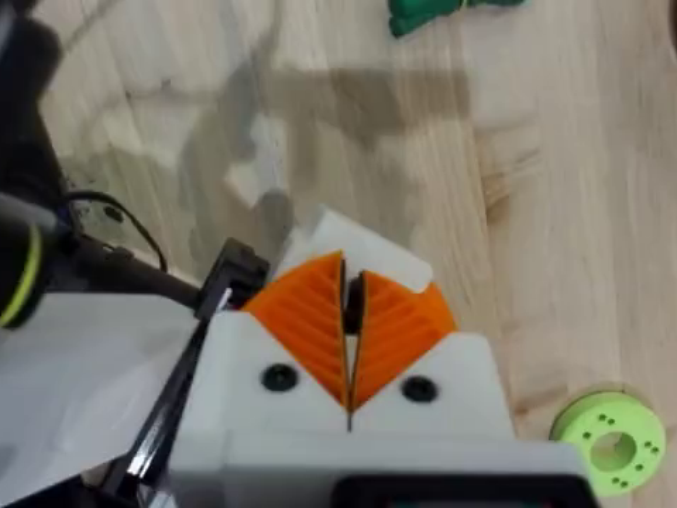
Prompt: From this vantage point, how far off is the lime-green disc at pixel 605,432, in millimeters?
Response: 413 mm

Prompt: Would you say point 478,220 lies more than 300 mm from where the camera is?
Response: yes

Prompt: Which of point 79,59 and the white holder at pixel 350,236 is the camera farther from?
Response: point 79,59

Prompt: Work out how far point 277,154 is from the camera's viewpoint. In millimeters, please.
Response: 362 mm

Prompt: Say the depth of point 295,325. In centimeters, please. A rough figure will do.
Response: 13 cm

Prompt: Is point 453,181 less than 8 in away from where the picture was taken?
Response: no

